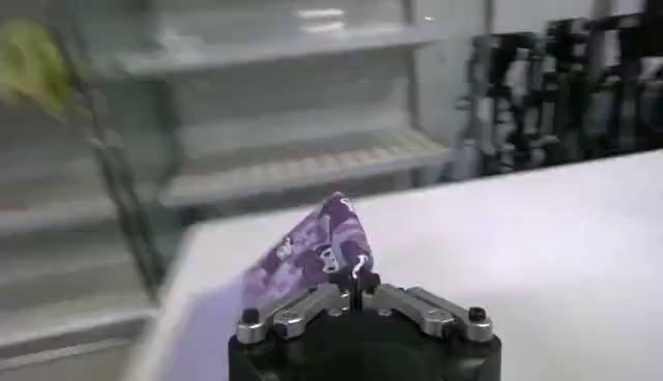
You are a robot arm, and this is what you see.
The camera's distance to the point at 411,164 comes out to 106.5 centimetres.
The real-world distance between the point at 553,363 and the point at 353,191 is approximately 113.3 centimetres.
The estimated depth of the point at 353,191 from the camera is 142.3 centimetres.
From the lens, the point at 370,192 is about 144.1 centimetres away.
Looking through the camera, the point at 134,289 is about 118.0 centimetres away.
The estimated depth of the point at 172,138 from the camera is 122.8 centimetres.
